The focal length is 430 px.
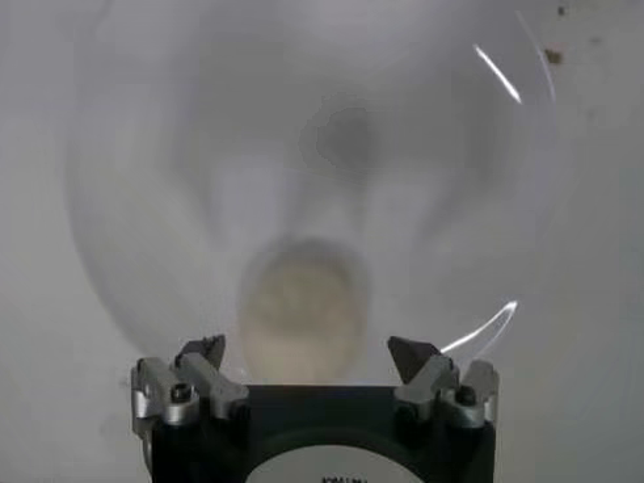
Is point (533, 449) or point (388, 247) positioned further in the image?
point (533, 449)

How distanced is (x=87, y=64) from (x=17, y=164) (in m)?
0.085

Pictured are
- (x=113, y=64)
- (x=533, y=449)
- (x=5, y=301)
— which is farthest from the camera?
(x=533, y=449)

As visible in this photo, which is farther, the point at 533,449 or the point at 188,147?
the point at 533,449

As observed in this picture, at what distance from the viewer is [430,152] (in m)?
0.299

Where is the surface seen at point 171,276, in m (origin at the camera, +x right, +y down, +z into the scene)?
(-0.103, 0.024, 0.284)

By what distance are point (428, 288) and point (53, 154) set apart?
271 mm

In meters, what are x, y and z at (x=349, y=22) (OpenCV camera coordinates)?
(0.017, -0.140, 0.278)

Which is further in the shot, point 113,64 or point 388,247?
point 388,247

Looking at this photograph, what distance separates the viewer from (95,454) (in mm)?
293

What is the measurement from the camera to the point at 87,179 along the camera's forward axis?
0.257 metres

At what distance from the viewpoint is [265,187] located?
11.30 inches

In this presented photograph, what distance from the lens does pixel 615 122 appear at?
0.316 metres

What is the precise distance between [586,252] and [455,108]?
0.471ft

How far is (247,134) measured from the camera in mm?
281

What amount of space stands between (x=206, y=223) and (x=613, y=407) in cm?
33.3

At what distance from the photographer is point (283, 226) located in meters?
0.291

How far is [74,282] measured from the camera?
27.9 cm

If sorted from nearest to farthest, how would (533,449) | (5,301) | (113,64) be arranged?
(113,64) < (5,301) < (533,449)

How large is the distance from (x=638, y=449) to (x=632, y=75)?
27.9 centimetres

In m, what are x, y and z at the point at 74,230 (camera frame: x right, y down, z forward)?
(-0.162, -0.007, 0.268)

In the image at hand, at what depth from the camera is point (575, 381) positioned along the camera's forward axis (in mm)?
334

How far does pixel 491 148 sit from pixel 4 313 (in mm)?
350
